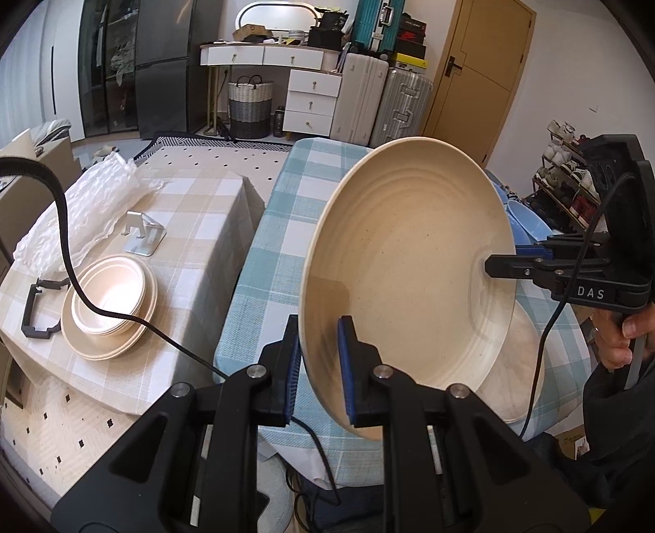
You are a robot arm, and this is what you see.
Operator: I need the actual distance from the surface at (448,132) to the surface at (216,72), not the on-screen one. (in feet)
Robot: 9.1
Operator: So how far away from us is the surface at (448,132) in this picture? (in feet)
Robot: 8.5
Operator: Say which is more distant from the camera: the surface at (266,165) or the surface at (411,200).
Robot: surface at (266,165)
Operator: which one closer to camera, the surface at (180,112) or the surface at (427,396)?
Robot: surface at (427,396)
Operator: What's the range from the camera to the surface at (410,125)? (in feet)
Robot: 6.6
